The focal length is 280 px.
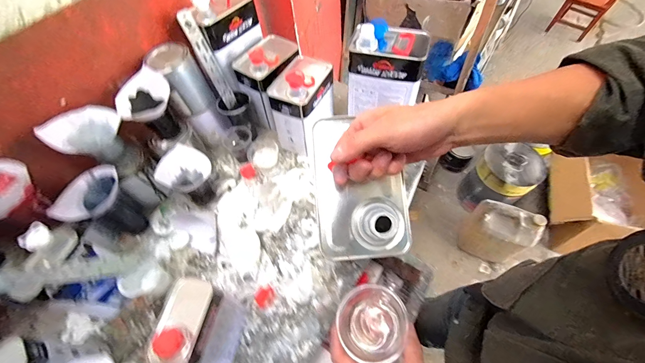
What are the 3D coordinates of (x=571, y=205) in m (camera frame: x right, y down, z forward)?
(1.064, 0.102, 1.214)

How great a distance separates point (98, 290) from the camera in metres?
0.53

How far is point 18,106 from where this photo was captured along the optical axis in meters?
0.51

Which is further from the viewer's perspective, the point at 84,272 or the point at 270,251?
the point at 270,251

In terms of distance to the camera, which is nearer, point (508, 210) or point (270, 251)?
point (270, 251)

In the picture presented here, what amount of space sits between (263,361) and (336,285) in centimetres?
19.1

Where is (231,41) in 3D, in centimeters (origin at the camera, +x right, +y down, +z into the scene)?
(-23.3, -35.7, 72.1)

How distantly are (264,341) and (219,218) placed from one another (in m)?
0.28

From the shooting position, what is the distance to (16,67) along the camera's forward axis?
19.34 inches

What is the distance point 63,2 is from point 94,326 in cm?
62.5

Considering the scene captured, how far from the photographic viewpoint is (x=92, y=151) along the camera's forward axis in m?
0.58

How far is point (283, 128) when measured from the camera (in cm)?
73.3

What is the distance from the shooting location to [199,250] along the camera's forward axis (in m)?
0.65

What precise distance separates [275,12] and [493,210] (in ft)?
3.61

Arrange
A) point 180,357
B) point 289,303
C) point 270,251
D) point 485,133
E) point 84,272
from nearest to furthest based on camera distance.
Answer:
point 485,133 < point 180,357 < point 84,272 < point 289,303 < point 270,251

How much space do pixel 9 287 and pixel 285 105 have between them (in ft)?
1.89

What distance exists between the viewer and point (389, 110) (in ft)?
0.86

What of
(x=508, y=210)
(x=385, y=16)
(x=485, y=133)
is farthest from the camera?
(x=508, y=210)

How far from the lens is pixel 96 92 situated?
1.994 feet

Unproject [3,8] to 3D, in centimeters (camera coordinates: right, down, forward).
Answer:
(-51.7, -28.0, 45.7)

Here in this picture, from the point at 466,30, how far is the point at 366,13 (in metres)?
0.34

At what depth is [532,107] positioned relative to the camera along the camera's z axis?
0.27m
